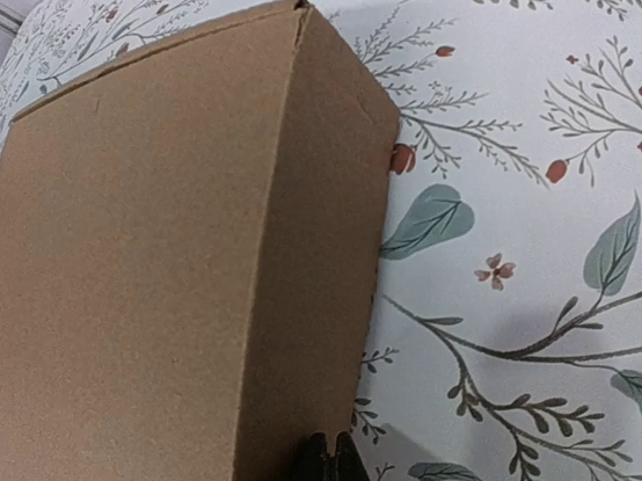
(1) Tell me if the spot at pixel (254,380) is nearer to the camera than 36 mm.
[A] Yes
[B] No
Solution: B
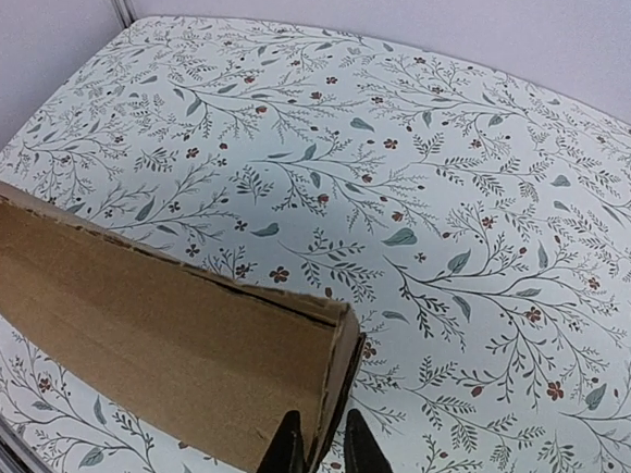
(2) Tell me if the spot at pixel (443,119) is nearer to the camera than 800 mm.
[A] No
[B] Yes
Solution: B
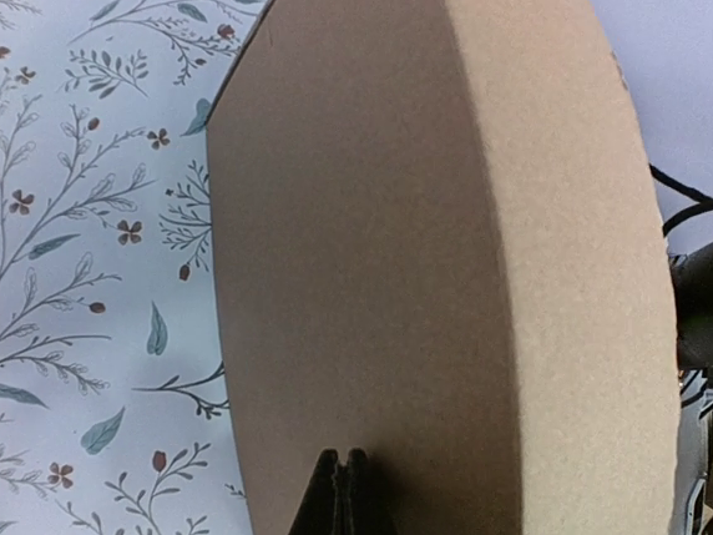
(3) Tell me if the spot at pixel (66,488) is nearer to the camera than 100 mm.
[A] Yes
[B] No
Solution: B
